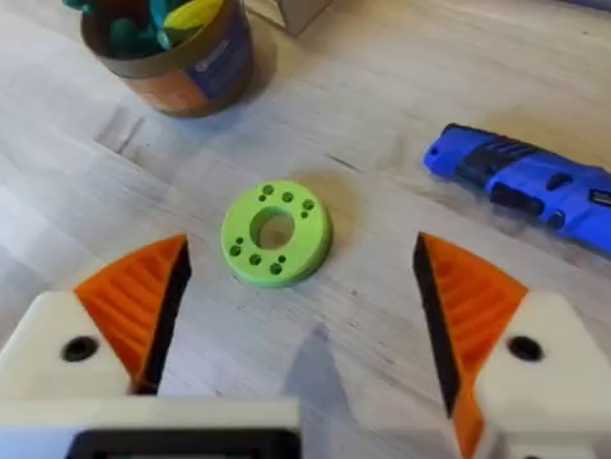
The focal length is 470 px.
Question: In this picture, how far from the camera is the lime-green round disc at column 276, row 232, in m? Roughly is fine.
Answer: 0.39 m

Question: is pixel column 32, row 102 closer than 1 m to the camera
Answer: yes

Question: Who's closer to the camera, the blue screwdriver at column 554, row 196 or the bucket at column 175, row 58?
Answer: the blue screwdriver

